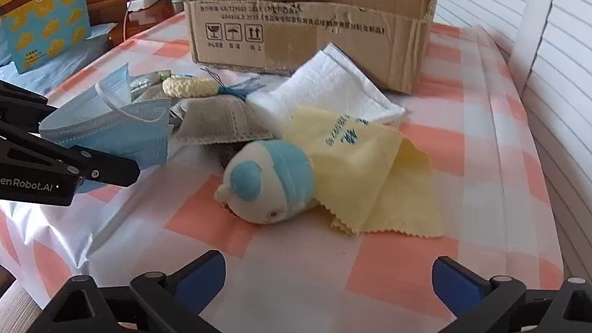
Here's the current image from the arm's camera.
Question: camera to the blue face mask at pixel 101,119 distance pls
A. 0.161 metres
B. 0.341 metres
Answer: A

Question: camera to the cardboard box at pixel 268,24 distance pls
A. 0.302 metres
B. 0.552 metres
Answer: A

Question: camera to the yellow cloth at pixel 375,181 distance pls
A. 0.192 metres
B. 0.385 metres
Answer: A

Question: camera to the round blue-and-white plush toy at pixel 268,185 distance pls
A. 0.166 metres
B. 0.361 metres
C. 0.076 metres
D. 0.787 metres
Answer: A

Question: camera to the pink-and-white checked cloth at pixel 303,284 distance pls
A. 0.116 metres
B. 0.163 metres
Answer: B

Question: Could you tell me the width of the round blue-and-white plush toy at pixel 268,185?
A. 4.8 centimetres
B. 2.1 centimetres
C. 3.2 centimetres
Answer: A

